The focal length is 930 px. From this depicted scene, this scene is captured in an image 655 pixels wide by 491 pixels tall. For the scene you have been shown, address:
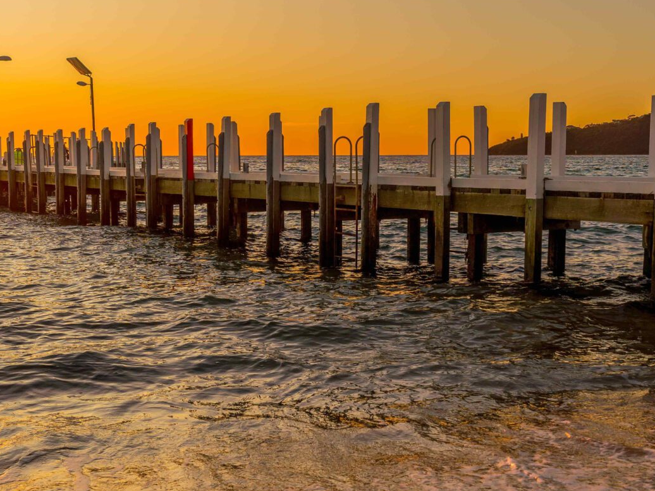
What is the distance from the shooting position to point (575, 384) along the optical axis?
348 inches

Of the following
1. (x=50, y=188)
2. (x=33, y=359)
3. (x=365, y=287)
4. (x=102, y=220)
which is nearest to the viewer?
(x=33, y=359)

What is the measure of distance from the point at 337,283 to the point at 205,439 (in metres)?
10.5

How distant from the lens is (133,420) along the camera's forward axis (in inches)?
308

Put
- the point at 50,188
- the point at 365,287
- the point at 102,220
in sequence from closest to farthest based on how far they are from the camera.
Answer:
1. the point at 365,287
2. the point at 102,220
3. the point at 50,188

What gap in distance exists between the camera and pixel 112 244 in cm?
2592

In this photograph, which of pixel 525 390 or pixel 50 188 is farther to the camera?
pixel 50 188

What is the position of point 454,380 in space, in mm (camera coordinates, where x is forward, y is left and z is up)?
(9202, -1275, -1353)

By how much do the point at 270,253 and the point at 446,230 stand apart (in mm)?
5862

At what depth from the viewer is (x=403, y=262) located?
2156cm

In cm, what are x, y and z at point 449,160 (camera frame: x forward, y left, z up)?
(1530, -201, 139)

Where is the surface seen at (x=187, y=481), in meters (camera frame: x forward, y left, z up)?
(5.92, 0.90, -1.52)

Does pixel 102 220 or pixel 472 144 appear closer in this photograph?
pixel 472 144

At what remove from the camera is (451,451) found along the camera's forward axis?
6499 mm

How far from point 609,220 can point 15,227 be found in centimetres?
2540

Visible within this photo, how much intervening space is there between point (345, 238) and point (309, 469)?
25749mm

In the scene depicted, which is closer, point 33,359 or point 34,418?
point 34,418

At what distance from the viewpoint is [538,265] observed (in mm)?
14848

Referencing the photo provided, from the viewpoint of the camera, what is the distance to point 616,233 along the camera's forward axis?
30899 millimetres

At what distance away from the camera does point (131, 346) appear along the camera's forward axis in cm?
1171

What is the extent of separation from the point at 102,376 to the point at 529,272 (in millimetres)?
7689

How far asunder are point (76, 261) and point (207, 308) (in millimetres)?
8377

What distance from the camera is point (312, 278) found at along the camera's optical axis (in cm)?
1832
